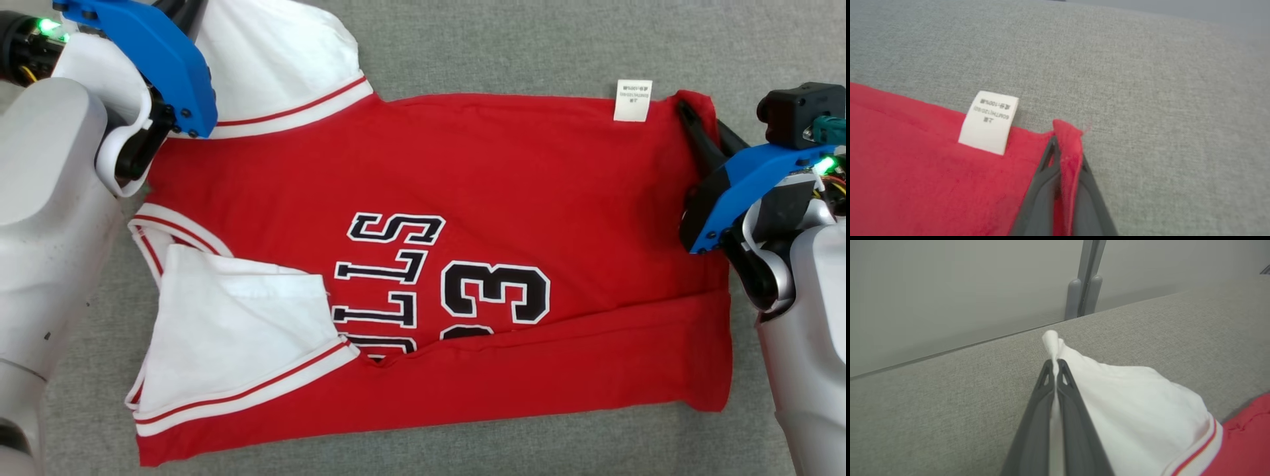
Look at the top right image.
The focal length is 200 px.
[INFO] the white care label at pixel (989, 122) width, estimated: 2.4 cm
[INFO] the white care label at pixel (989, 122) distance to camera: 9.9 cm
